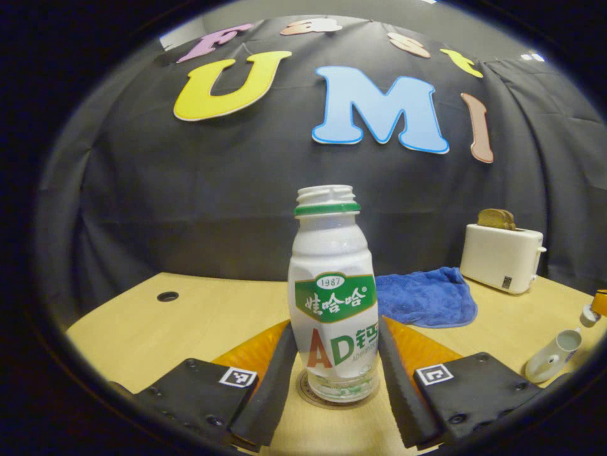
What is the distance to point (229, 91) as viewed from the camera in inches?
14.10

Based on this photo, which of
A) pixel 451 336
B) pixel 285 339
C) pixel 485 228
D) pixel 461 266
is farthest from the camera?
pixel 461 266

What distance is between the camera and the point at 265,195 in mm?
411

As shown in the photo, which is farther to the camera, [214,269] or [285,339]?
[214,269]

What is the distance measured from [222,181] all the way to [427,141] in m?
0.49

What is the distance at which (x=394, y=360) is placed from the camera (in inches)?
2.82

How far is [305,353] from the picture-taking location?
0.345ft

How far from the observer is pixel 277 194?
0.41 meters

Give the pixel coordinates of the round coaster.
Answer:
[313,395]

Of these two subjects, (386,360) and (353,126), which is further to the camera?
(353,126)

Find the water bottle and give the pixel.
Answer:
(334,297)

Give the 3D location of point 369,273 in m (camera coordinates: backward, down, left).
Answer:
(-0.099, 0.028, -0.034)

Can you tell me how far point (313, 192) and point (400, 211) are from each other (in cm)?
37.8

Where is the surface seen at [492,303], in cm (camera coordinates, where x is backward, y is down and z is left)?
(-23.5, 17.5, -36.8)

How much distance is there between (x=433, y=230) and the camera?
0.42 m

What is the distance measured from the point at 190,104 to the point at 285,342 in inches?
22.97

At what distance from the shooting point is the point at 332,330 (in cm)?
9.2

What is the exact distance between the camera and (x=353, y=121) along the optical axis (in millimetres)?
375

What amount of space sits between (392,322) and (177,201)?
0.49 meters
